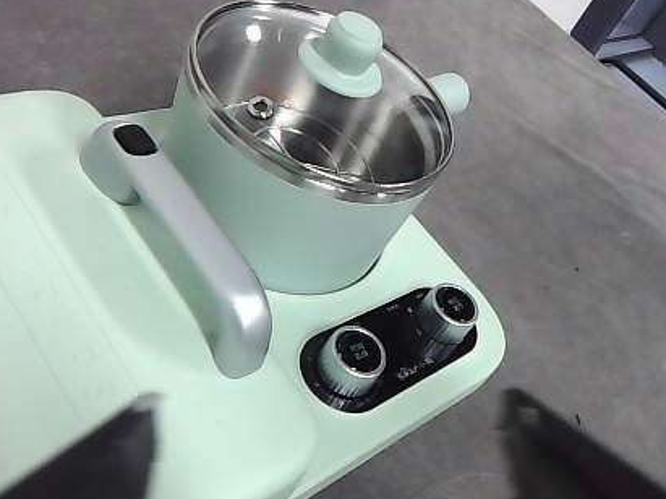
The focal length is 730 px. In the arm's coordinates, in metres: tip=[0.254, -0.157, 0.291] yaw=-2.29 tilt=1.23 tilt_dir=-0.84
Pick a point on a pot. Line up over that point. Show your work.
Pot: at (310, 136)
Going straight down, the gripper lands: below the picture
Error right in the picture ≈ 0.025 m
Error up in the picture ≈ 0.268 m
Picture right, in the arm's axes = (cos(yaw), sin(yaw)) = (cos(-2.29), sin(-2.29)) = (-0.659, -0.752)
Picture up, in the arm's axes = (-sin(yaw), cos(yaw)) = (0.752, -0.659)
Move = error right * picture right + error up * picture up = 0.025 * (-0.659, -0.752) + 0.268 * (0.752, -0.659) = (0.185, -0.195) m
Target = tip + move = (0.254, -0.157) + (0.185, -0.195) = (0.439, -0.352) m
Distance to move = sqrt(0.185^2 + (-0.195)^2) = 0.269 m
Lined up to begin with (within 0.02 m)? 0.269 >= 0.02, so no
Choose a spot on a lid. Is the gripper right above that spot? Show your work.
Lid: at (303, 85)
Going straight down, the gripper lands: below the picture
Error right in the picture ≈ 0.014 m
Error up in the picture ≈ 0.279 m
Picture right, in the arm's axes = (cos(yaw), sin(yaw)) = (cos(-2.29), sin(-2.29)) = (-0.659, -0.752)
Picture up, in the arm's axes = (-sin(yaw), cos(yaw)) = (0.752, -0.659)
Move = error right * picture right + error up * picture up = 0.014 * (-0.659, -0.752) + 0.279 * (0.752, -0.659) = (0.201, -0.194) m
Target = tip + move = (0.254, -0.157) + (0.201, -0.194) = (0.455, -0.351) m
Distance to move = sqrt(0.201^2 + (-0.194)^2) = 0.279 m
Lined up (within 0.02 m)? 0.279 >= 0.02, so no
